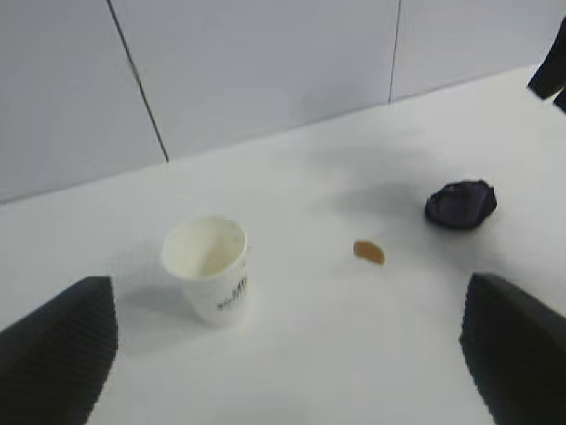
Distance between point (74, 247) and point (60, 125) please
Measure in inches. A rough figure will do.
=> 8 inches
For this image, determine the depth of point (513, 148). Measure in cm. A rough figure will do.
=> It's 81 centimeters away.
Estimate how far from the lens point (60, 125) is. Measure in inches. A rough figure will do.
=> Maybe 32 inches.
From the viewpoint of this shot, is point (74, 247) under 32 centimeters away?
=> Nope
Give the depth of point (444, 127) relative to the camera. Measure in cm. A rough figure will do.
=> About 87 centimeters from the camera.
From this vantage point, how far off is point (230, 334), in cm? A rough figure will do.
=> That's 59 centimeters.
